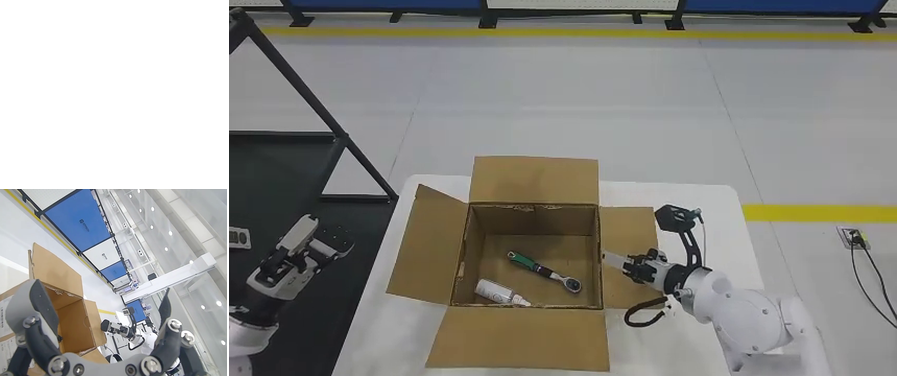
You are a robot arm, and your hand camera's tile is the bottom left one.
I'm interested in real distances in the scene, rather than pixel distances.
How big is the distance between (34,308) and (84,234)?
122.65 inches

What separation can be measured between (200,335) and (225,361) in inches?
52.56

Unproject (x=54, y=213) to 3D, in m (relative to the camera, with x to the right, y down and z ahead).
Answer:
(-1.122, -1.309, 2.234)

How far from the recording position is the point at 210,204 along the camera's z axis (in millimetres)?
4193

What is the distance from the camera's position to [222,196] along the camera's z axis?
146.62 inches

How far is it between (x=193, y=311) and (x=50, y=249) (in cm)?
645.0

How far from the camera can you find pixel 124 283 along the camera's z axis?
5.586m

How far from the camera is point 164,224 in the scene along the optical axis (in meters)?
5.743

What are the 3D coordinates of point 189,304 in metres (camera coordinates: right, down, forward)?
(3.587, 1.014, 6.007)

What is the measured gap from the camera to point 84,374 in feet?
0.180

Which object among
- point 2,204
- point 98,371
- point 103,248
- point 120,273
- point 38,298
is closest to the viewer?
point 98,371

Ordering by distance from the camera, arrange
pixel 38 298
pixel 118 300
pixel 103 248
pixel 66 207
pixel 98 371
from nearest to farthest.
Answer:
1. pixel 98 371
2. pixel 38 298
3. pixel 66 207
4. pixel 103 248
5. pixel 118 300

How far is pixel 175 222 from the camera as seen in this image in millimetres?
5335

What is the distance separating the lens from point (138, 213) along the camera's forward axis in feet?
23.361

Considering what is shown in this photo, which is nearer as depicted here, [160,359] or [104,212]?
[160,359]

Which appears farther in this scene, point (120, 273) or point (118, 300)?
point (118, 300)

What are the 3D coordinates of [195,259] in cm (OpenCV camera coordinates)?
(321.5, -90.1, 502.9)

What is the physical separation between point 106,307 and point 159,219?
480.4cm

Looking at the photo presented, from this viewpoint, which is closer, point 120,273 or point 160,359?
point 160,359

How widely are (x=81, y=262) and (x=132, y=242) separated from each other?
432.6 cm

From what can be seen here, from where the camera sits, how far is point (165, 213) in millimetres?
5591

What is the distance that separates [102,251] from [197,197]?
4.095 metres

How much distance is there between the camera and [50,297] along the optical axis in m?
0.462
